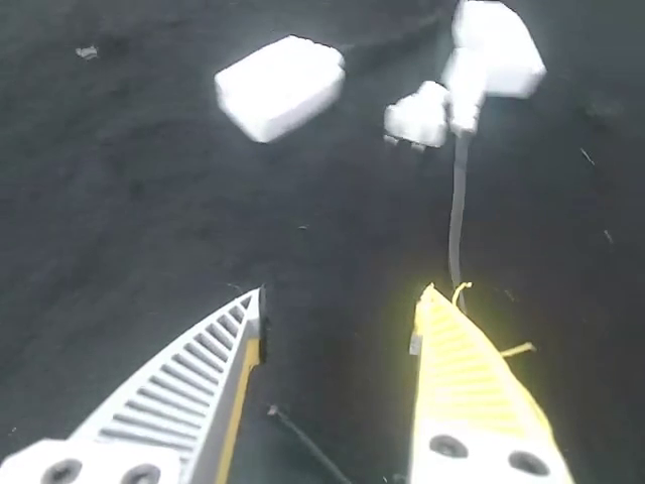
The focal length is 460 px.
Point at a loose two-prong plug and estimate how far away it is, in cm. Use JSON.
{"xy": [419, 114], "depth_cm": 22.0}
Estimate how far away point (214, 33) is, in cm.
23.5
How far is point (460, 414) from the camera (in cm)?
8.5
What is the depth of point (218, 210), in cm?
19.1
